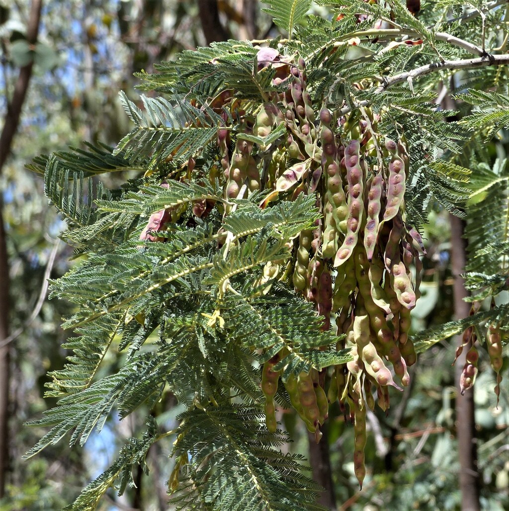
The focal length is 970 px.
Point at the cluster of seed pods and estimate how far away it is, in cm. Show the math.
Position in the image: (337, 241)
Edge pixels: (272, 48), (361, 483)
Size in the image = sqrt((361 - 272)^2 + (483 - 48)^2) = 444 px
Physical size ≈ 27.0 cm
Depth = focal length * physical size / size in the image = 970 * 27.0 / 444 = 59.0 cm
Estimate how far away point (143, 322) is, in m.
0.589
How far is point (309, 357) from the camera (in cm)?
54.8
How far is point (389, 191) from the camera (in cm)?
58.1
